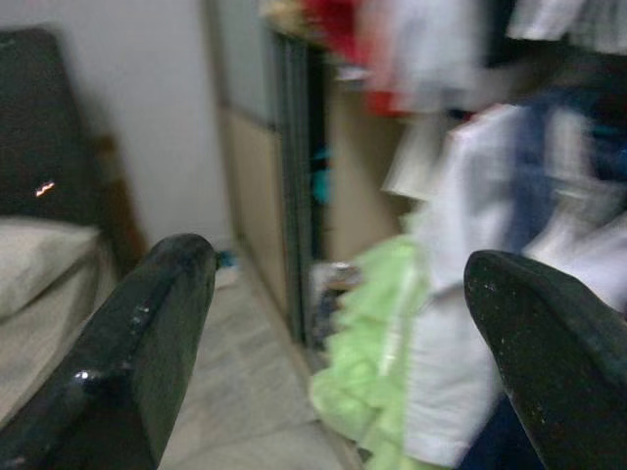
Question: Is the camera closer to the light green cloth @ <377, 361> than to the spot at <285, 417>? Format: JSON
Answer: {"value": true}

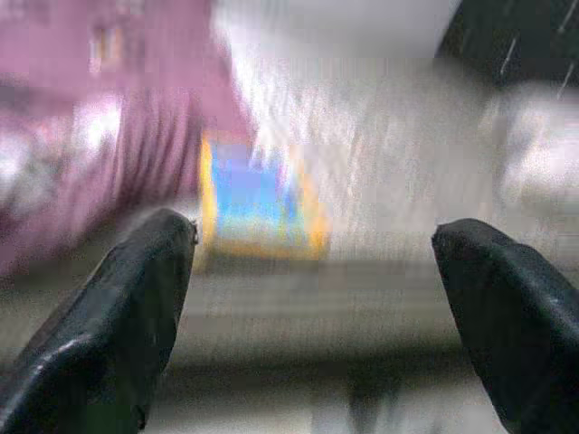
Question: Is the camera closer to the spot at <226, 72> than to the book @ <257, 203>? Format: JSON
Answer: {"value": false}

